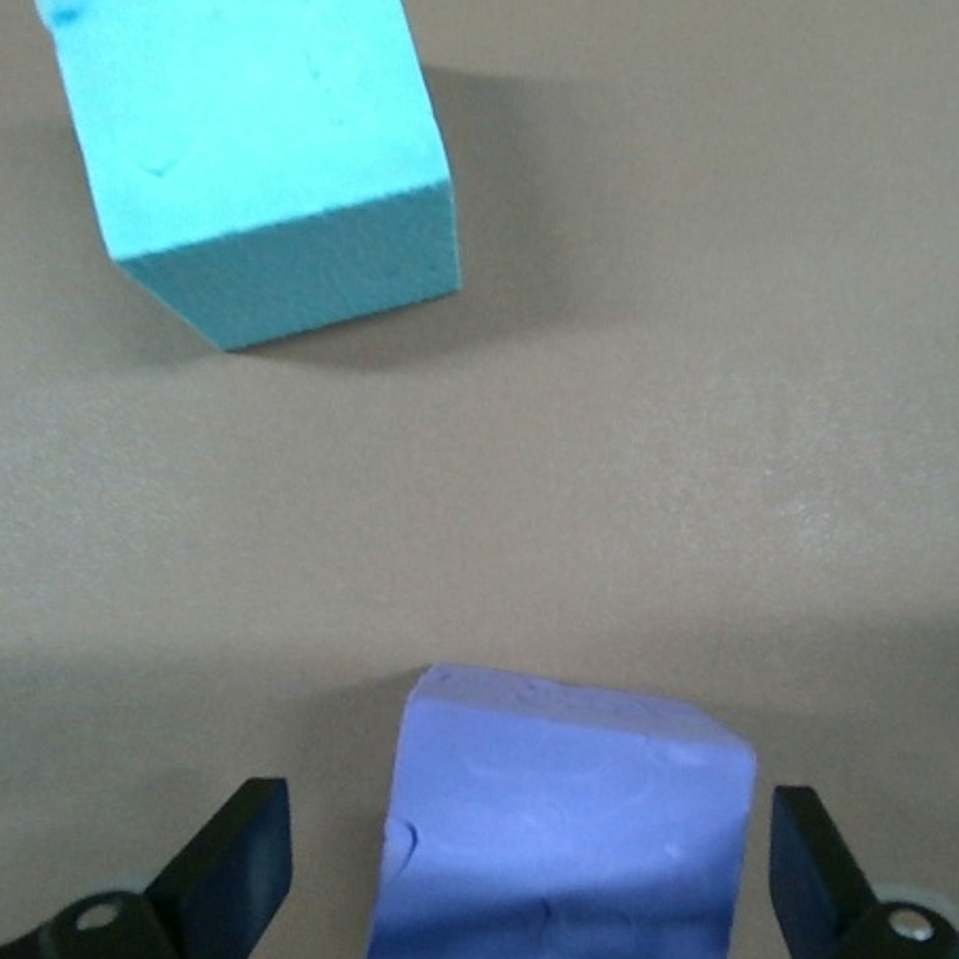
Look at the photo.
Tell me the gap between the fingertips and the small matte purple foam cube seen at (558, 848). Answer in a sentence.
Distance from the claw tips to the small matte purple foam cube seen at (558, 848) is estimated at 3.1 cm.
